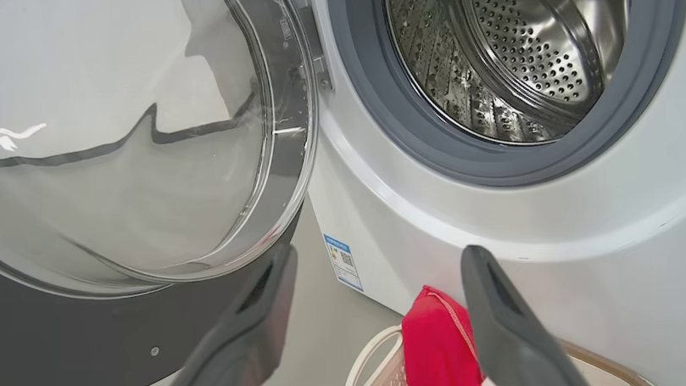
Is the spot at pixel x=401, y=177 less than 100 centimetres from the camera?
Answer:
yes
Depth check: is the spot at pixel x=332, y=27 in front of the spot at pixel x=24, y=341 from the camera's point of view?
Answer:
no
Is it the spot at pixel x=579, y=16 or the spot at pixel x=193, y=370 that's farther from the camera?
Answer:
the spot at pixel x=579, y=16
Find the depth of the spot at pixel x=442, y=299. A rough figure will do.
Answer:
about 53 centimetres
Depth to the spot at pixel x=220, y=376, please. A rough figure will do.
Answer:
about 7 centimetres
